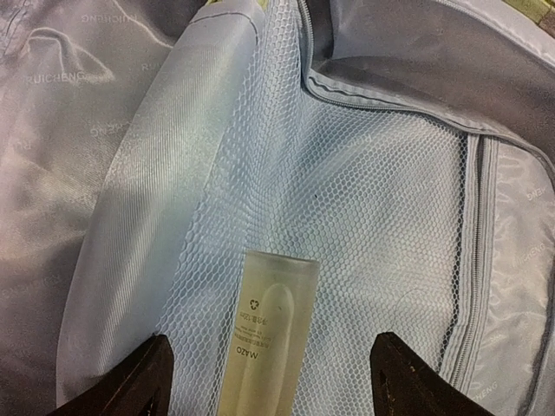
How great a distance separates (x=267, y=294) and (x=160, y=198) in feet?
0.29

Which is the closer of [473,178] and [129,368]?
[129,368]

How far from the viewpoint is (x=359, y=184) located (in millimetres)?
194

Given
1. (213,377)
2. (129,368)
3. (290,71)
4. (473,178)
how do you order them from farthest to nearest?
(473,178) → (290,71) → (213,377) → (129,368)

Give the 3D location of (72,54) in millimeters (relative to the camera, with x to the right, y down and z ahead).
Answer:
(-162, -122, 184)

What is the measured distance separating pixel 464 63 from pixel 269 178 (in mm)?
164

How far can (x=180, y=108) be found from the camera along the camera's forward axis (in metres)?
0.08

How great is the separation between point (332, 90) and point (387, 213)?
100 mm

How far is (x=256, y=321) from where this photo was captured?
0.481 feet

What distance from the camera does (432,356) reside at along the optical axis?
0.17 metres

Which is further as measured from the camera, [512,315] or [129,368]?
[512,315]

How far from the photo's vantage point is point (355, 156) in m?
0.20

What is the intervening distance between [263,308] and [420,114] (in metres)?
0.18

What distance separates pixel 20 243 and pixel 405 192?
277 millimetres

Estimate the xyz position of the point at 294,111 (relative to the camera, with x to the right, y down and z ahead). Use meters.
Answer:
(0.016, -0.060, 0.186)

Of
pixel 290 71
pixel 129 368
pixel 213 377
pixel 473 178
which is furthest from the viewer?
pixel 473 178

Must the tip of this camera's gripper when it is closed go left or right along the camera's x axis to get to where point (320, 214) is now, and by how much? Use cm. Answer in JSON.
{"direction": "right", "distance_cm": 3.4}

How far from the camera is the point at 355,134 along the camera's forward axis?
0.660ft

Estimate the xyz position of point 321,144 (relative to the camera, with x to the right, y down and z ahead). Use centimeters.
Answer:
(3.7, -4.1, 20.3)

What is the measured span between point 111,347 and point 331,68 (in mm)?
228

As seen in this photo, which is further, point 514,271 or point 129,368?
point 514,271

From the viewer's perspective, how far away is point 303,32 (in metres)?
0.16

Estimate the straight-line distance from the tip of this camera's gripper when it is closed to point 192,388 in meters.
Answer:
0.06

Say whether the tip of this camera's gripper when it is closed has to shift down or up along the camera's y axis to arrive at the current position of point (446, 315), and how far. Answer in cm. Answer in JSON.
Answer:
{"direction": "down", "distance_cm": 2.7}

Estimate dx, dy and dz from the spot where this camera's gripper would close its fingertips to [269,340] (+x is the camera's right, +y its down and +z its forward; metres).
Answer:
(0.000, 0.020, 0.051)

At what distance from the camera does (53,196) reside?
6.70 inches

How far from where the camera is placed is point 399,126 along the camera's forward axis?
7.91 inches
